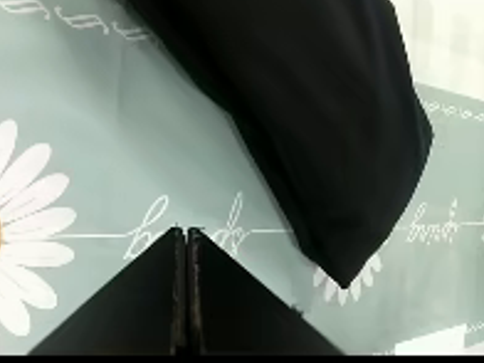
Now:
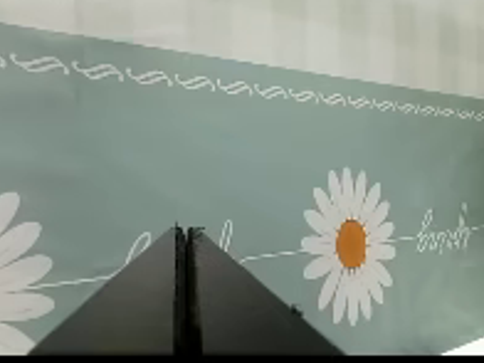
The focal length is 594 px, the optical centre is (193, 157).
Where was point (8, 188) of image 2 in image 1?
[42, 139]
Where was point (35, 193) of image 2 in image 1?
[66, 147]
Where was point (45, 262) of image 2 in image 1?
[70, 215]
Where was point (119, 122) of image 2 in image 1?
[150, 86]
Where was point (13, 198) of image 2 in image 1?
[45, 149]
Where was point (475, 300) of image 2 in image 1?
[454, 292]
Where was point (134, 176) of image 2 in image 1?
[159, 140]
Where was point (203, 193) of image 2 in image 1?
[220, 164]
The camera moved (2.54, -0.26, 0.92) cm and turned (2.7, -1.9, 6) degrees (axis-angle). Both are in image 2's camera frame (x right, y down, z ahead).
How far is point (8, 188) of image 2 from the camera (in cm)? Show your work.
Same point in image 1: (42, 139)
Lens distortion: small
Corrected for the turn = (42, 139) rotated by (-2.7, 1.9, -6) degrees = (63, 182)
Shift in x = 63 - 8 = 55 px
Pixels from centre = 63 - 193 = -130 px
Depth = (focal length × move right - pixels from centre × move ahead) / shift = (594 × 2.54 - (-130) × 0.92) / 55 = (1508.76 - (-119.6)) / 55 = 1628.36 / 55 = 29.6 cm
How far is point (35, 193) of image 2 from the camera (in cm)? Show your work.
Same point in image 1: (66, 147)
Lens distortion: small
Corrected for the turn = (66, 147) rotated by (-2.7, 1.9, -6) degrees = (87, 187)
Shift in x = 87 - 35 = 52 px
Pixels from centre = 87 - 193 = -106 px
Depth = (focal length × move right - pixels from centre × move ahead) / shift = (594 × 2.54 - (-106) × 0.92) / 52 = (1508.76 - (-97.52)) / 52 = 1606.28 / 52 = 30.9 cm
